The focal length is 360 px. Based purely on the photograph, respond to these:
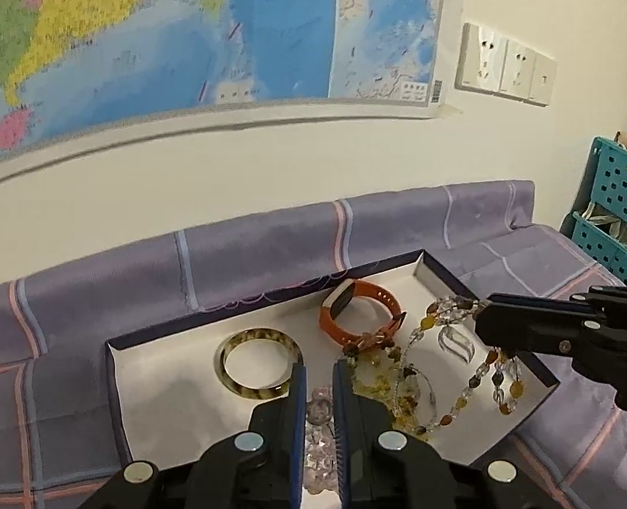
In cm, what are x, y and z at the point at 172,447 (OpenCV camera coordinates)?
(-9.3, 12.4, 19.3)

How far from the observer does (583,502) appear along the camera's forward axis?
15.7 cm

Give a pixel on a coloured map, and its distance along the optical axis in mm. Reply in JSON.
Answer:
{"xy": [153, 19], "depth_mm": 206}

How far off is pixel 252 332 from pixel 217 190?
138 millimetres

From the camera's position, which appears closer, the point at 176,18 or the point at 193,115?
the point at 176,18

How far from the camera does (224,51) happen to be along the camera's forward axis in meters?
0.248

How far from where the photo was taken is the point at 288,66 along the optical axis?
0.923 feet

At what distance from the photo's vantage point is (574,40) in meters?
0.423

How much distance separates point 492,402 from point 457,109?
347 mm

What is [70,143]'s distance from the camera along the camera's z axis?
0.741 feet

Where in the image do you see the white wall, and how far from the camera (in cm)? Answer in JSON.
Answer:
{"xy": [256, 174], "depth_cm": 33.1}

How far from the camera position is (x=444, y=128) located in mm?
410

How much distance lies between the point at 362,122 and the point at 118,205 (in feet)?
0.825

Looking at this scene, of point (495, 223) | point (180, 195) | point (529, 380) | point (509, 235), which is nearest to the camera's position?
point (529, 380)

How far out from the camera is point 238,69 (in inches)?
10.35

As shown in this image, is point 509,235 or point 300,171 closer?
point 300,171

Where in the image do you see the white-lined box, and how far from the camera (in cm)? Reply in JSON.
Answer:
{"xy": [153, 372], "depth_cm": 23.7}

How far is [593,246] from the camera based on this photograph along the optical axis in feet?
2.344

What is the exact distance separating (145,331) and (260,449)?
7.87 inches

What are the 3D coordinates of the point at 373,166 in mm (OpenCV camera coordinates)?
(67, -100, 391)
